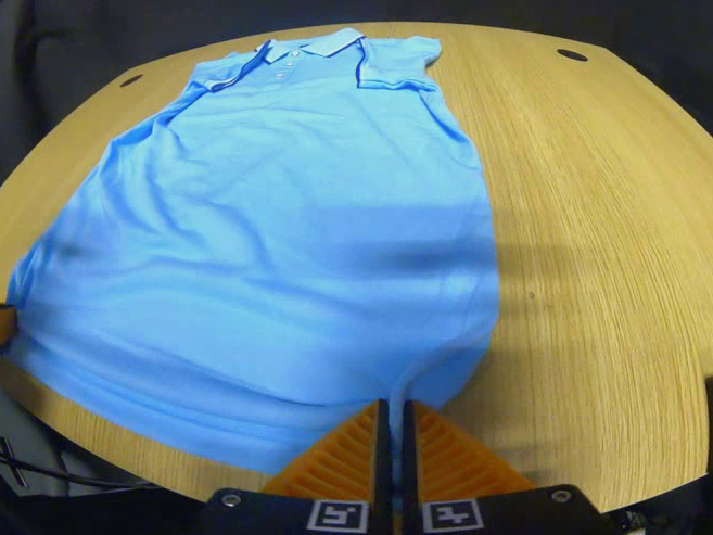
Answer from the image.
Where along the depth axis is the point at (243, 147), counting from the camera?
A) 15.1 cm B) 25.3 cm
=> B
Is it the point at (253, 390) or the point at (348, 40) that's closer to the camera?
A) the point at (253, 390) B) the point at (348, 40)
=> A
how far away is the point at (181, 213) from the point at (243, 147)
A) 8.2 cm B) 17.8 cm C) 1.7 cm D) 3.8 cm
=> A
